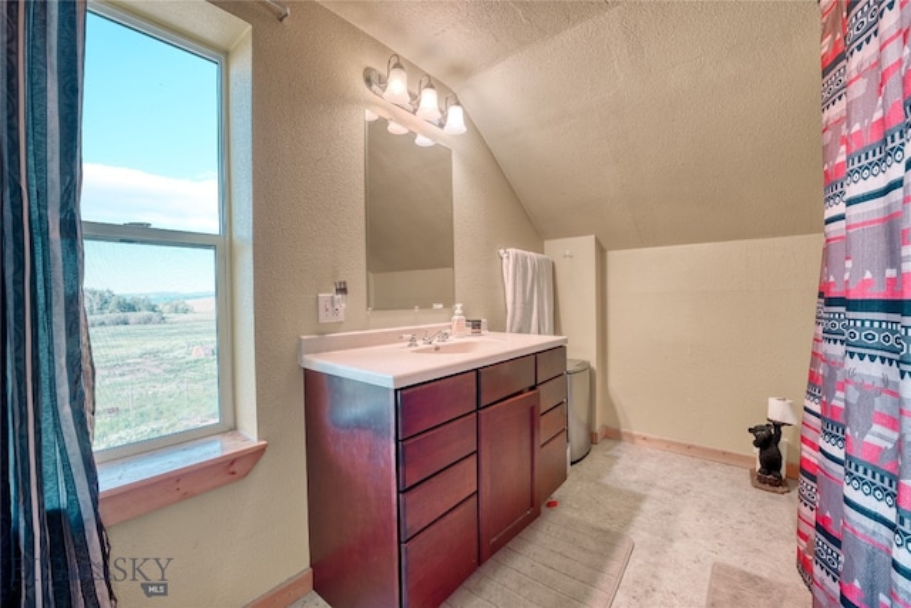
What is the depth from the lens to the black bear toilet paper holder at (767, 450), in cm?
211.9
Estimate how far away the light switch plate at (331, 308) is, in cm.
148.5
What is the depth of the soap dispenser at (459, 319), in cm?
196.2
